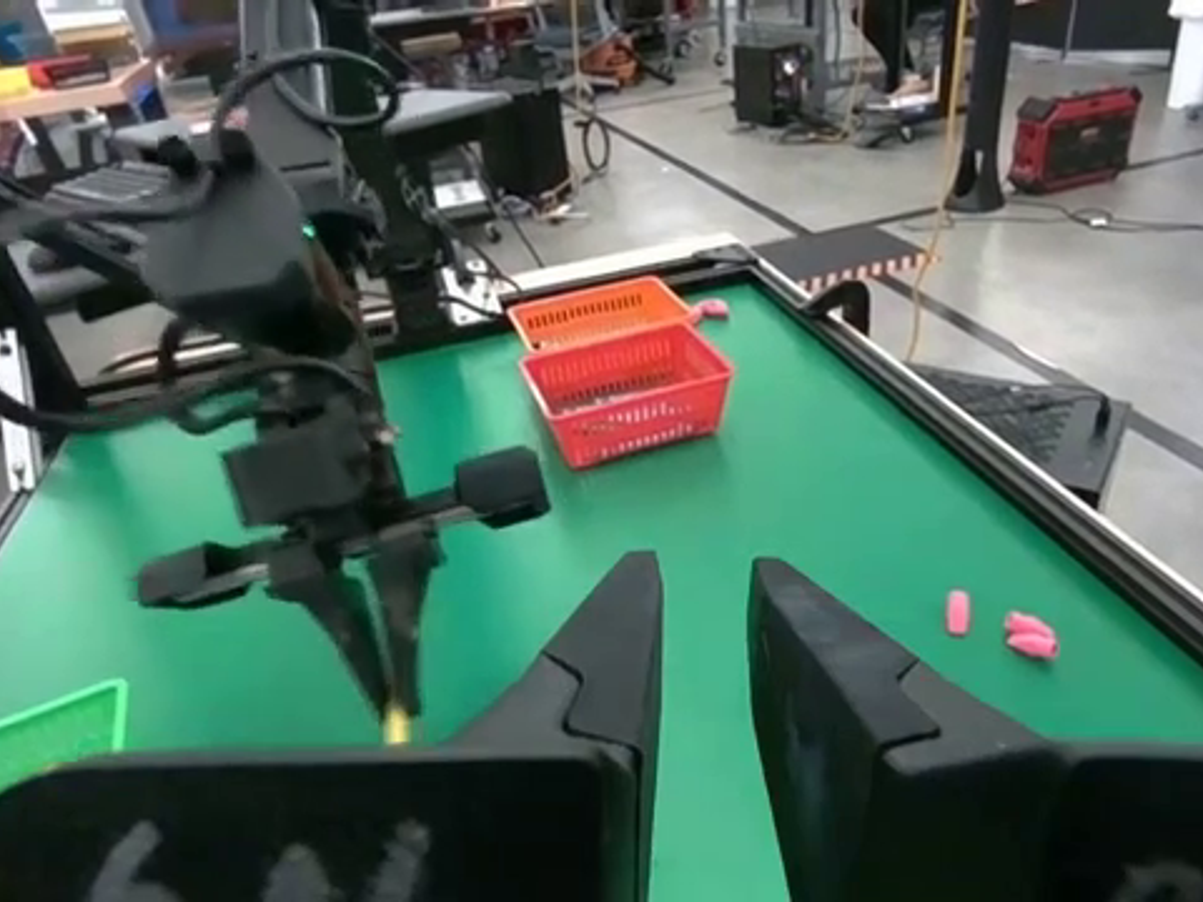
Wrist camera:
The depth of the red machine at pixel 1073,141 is 340 centimeters.
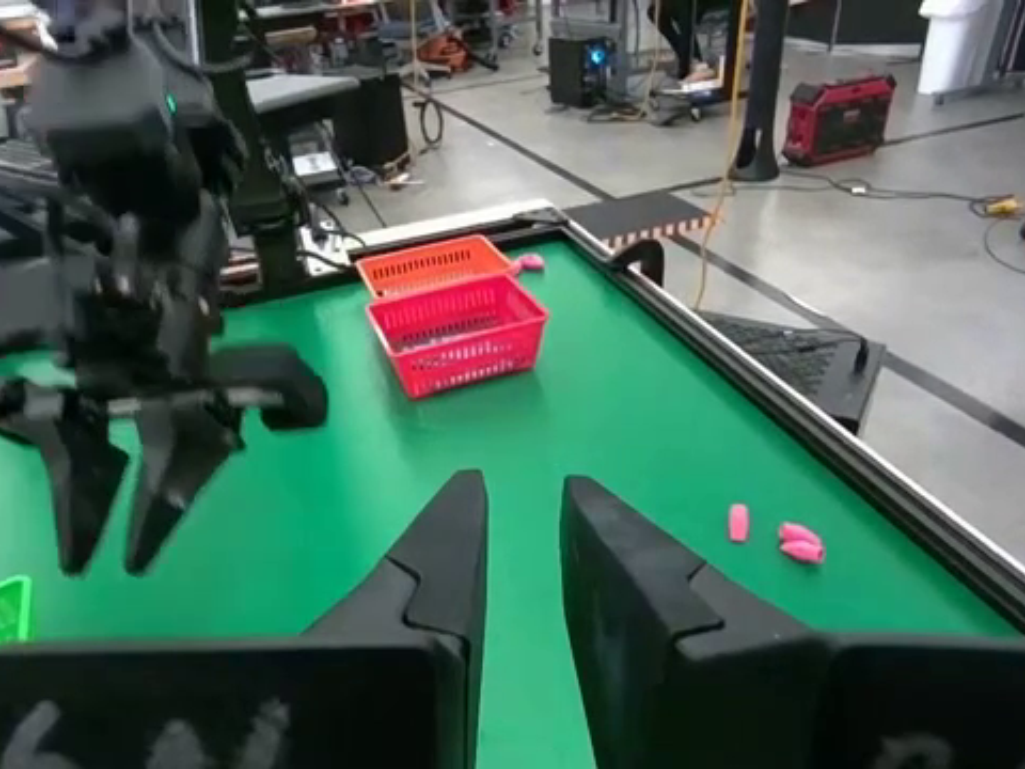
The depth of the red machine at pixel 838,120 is 340 centimeters.
